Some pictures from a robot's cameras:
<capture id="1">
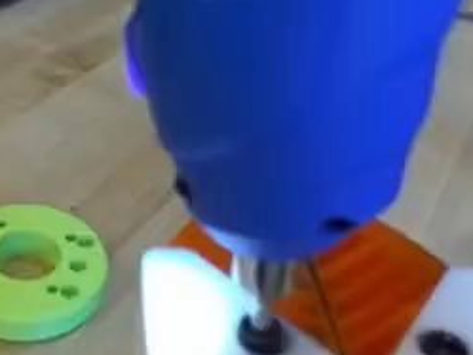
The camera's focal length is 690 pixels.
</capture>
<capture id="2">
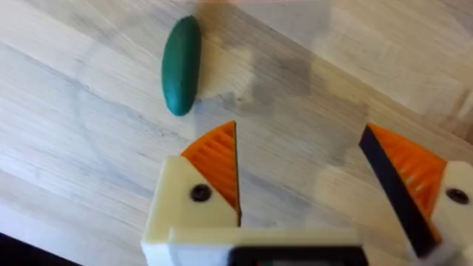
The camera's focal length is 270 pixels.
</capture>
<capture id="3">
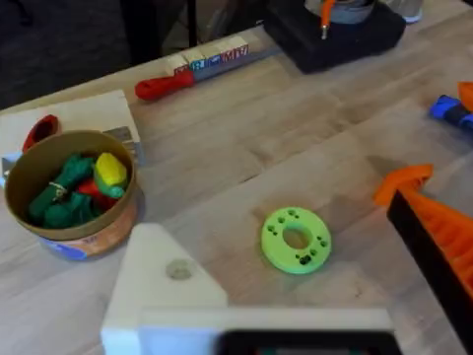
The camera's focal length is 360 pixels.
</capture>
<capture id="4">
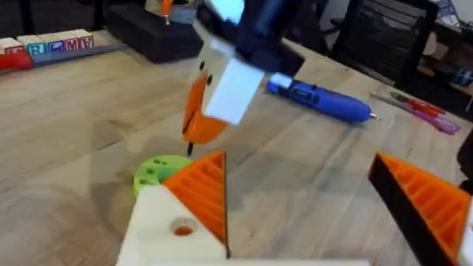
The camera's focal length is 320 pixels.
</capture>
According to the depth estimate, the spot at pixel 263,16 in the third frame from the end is 10.8 inches from the camera.
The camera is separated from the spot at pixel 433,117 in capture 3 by 24.9 inches.
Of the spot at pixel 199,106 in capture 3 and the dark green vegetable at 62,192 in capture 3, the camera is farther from the spot at pixel 199,106 in capture 3.
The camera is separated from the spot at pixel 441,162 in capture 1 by 22.0 inches.
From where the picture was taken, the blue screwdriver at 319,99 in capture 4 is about 24.6 inches away.
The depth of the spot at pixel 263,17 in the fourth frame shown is 8.7 inches.
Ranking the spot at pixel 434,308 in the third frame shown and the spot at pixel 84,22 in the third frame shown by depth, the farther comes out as the spot at pixel 84,22 in the third frame shown.
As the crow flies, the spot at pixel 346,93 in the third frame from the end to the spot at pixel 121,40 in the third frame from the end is 9.6 inches.
